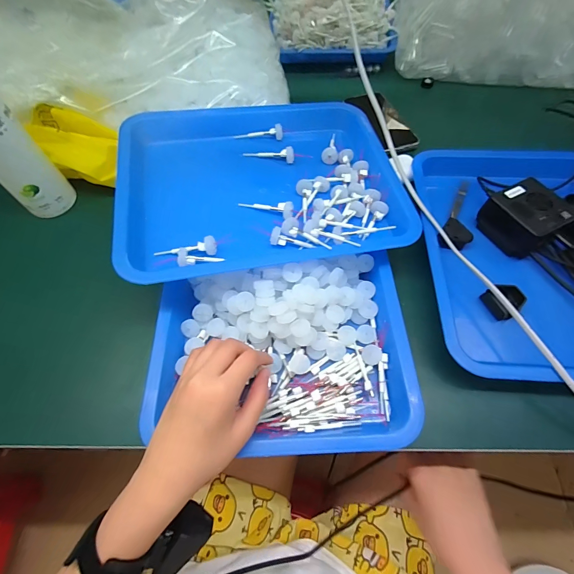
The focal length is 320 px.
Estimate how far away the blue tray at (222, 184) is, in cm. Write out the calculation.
Edge pixels: (111, 245), (415, 207)
Actual size ~ 37.9 cm
Size in the image = sqrt((415 - 111)**2 + (245 - 207)**2) = 306 px
Distance = focal length * actual size / size in the image = 320 * 37.9 / 306 = 39.6 cm
